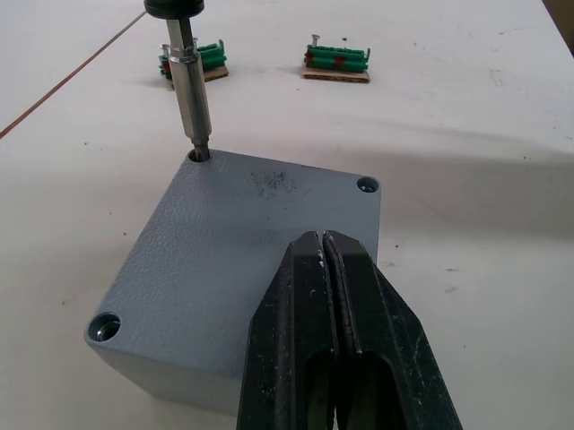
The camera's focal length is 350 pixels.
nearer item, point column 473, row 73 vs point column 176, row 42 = point column 176, row 42
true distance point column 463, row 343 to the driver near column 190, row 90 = 0.144 m
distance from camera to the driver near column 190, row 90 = 0.108 m
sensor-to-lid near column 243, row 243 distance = 0.107 m
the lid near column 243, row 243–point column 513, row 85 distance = 0.286 m
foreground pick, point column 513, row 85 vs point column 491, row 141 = point column 491, row 141
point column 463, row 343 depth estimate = 0.146 m
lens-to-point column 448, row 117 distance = 0.248 m
